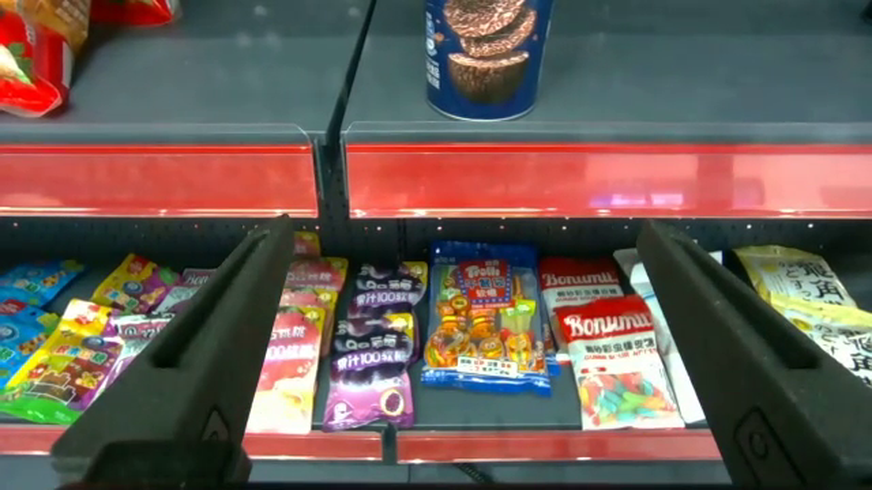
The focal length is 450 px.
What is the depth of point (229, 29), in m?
0.373
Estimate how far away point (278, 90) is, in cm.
30.9
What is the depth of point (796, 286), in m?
0.660
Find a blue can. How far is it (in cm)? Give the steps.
Location: (485, 33)
Edge pixels: (427, 60), (541, 60)
Size in pixels = 541 - 427 = 114 px
Real size ≈ 6.7 cm
Depth = focal length · real size / size in pixels = 450 · 6.7 / 114 = 26.4 cm
